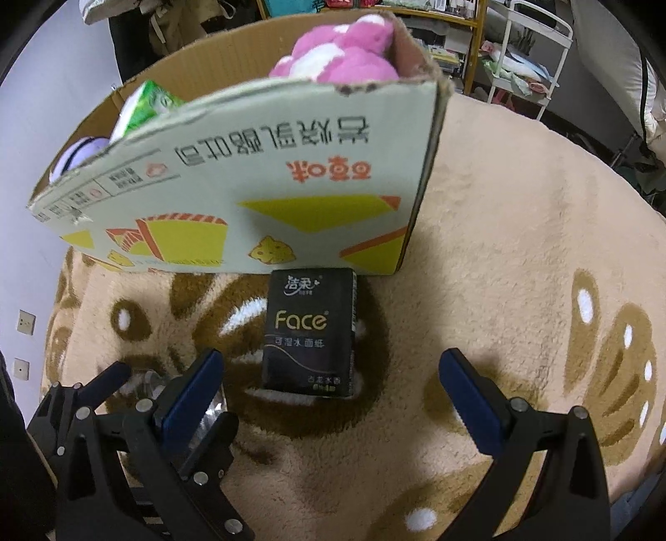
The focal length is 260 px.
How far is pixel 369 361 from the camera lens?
5.19 inches

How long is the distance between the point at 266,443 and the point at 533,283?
0.650 feet

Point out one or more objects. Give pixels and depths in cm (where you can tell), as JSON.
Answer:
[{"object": "pink plush", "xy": [341, 58], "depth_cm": 7.8}, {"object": "purple-white plush", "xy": [78, 155]}, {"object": "white wire cart", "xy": [525, 49]}, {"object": "cardboard box", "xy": [258, 174], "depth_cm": 7.2}, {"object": "green tissue pack", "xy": [143, 106], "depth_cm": 7.1}]

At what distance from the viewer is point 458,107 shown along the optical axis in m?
0.206

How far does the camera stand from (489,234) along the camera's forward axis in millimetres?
149

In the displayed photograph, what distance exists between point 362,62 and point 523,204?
164mm

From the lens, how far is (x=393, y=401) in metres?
0.124

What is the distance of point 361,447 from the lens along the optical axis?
117 millimetres

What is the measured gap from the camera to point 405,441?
116 mm

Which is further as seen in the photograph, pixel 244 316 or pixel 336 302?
pixel 244 316

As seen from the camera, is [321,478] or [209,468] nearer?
[209,468]

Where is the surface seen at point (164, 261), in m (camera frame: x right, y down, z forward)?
(-0.107, -0.009, 0.140)

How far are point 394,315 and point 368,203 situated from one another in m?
0.074

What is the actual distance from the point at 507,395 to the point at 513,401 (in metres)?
0.075

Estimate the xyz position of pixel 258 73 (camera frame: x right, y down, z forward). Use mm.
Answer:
(-55, -154, 143)

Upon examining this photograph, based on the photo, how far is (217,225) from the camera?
100mm

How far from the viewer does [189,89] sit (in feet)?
0.484

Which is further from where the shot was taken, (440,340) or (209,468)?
(440,340)
